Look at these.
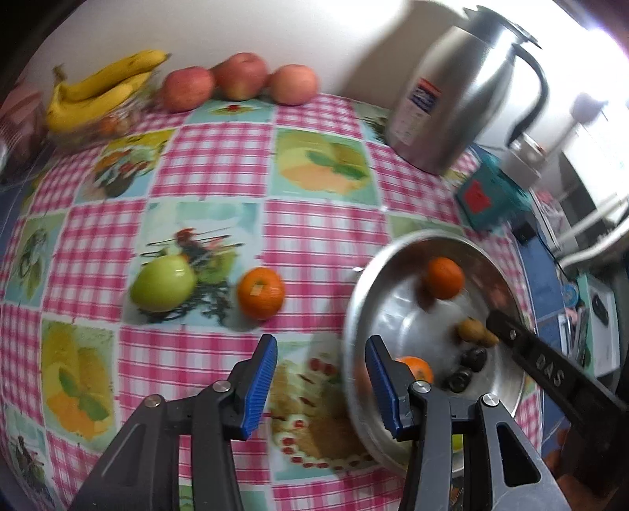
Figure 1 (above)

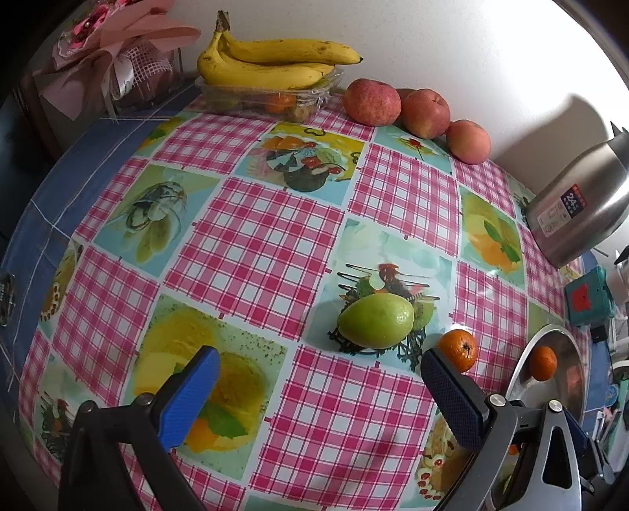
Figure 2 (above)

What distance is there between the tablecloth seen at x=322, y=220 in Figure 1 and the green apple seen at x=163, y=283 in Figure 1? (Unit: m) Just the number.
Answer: 0.149
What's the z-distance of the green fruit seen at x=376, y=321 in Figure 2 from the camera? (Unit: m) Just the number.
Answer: 0.152
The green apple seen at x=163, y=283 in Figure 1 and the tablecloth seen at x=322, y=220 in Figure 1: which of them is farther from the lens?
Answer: tablecloth
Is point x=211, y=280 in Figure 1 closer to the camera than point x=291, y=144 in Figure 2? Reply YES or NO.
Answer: YES.
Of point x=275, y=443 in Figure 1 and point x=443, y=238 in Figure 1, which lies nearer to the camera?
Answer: point x=275, y=443 in Figure 1
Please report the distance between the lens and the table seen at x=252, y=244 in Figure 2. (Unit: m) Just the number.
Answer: 0.197
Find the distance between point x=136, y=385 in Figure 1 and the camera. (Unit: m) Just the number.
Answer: 0.136
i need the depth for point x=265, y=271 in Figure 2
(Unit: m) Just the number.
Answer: 0.190
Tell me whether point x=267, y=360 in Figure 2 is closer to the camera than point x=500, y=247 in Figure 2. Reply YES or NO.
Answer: YES.
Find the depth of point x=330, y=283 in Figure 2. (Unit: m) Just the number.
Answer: 0.193
